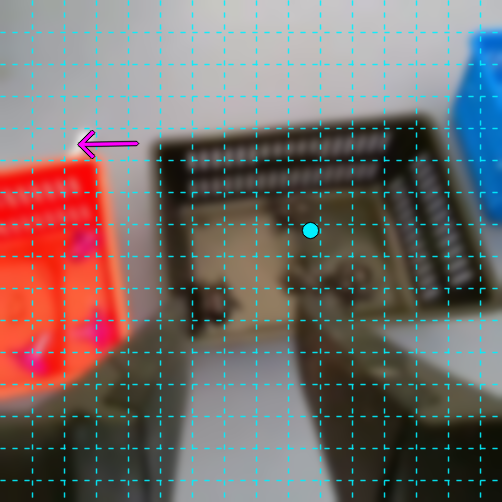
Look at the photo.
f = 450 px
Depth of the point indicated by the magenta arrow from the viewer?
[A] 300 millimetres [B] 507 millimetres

A

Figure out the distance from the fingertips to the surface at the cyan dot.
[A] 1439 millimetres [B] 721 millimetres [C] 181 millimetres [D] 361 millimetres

C

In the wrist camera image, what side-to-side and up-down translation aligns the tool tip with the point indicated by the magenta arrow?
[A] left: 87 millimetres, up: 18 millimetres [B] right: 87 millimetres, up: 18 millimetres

A

